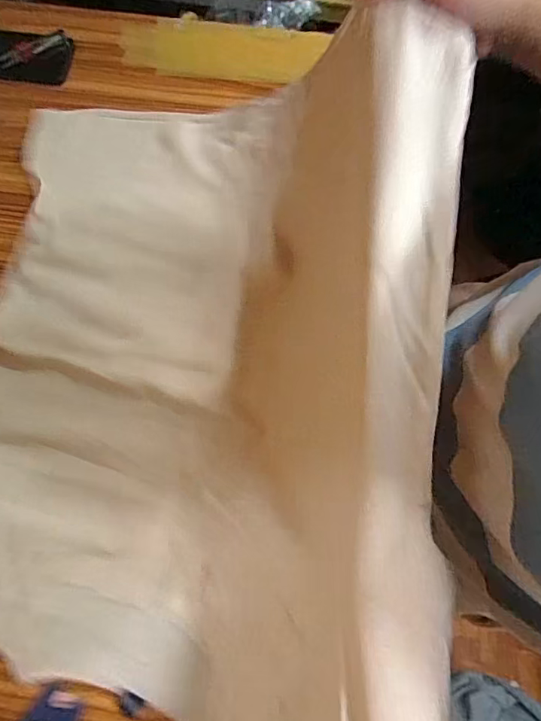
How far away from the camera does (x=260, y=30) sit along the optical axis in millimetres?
680

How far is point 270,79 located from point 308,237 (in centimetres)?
30.0

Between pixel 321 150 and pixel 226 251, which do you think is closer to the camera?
pixel 321 150

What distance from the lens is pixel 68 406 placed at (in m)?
0.518

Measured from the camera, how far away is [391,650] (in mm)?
279

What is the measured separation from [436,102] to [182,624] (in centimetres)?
52.0

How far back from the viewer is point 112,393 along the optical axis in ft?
1.719

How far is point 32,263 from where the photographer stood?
1.792ft

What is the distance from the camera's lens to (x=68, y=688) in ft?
1.486

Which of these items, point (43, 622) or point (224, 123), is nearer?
point (43, 622)

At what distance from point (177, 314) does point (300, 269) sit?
156 millimetres

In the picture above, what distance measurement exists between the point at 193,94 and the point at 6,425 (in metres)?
0.505

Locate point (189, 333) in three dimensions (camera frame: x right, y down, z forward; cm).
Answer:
(-9.8, -3.3, 55.2)

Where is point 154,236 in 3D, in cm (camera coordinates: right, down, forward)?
(-14.7, -15.7, 57.7)

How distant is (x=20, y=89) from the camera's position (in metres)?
0.612

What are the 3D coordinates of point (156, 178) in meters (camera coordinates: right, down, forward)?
(-0.149, -0.239, 0.594)

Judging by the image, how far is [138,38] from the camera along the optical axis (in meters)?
0.654

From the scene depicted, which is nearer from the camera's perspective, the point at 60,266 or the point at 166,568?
the point at 166,568

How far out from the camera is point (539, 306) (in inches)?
13.95

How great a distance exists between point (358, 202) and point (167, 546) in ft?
1.293

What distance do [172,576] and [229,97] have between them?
0.607 m
